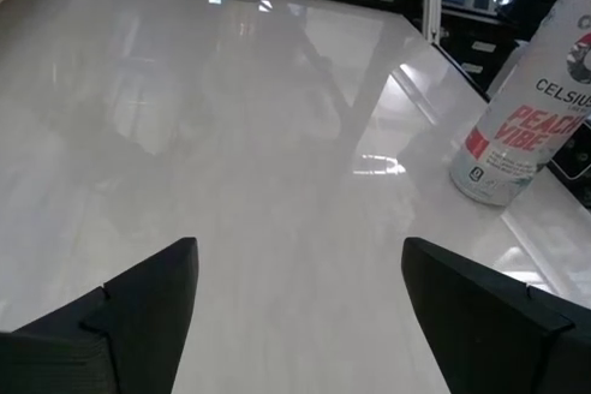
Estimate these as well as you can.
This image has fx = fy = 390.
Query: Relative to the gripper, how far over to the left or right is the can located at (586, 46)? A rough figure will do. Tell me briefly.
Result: Something like 17 cm to the right.
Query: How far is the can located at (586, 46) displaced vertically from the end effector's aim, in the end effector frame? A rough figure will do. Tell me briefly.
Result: Around 6 cm up, I think.
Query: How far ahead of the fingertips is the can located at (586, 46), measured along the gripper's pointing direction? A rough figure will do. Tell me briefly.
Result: Still 14 cm.
